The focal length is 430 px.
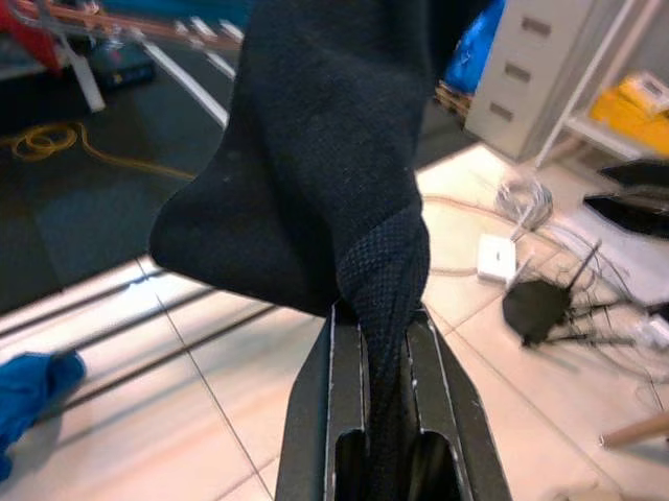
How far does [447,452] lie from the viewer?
0.063m

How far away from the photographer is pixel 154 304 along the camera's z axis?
1.003 m

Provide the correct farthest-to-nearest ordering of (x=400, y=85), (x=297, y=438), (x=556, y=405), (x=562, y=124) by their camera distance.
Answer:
(x=562, y=124) > (x=556, y=405) > (x=400, y=85) > (x=297, y=438)

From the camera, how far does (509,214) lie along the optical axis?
135.1 cm

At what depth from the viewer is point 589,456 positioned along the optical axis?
870 mm

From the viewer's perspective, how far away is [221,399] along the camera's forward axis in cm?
88.3

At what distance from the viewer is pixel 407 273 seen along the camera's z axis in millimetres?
80

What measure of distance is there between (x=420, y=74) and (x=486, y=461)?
93 millimetres

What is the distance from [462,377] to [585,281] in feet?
4.295

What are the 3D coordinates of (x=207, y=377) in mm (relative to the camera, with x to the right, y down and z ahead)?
(-281, 277, 910)

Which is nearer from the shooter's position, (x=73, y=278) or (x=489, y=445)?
(x=489, y=445)

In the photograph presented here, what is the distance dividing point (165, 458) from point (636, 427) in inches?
36.95

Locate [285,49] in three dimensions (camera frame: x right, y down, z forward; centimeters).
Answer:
(-1.4, -5.3, 11.3)

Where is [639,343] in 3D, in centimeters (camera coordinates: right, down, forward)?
(75.8, 24.1, 105.8)

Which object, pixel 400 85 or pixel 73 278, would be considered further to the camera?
pixel 73 278

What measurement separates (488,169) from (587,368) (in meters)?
0.781

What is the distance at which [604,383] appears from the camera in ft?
3.223

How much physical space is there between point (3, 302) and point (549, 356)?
4.198 ft

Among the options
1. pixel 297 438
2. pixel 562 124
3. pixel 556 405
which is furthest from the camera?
pixel 562 124

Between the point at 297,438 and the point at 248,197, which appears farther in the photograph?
the point at 248,197

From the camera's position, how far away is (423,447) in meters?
0.067

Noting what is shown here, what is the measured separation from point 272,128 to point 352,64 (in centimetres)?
2.7

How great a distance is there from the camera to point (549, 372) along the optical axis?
993 mm
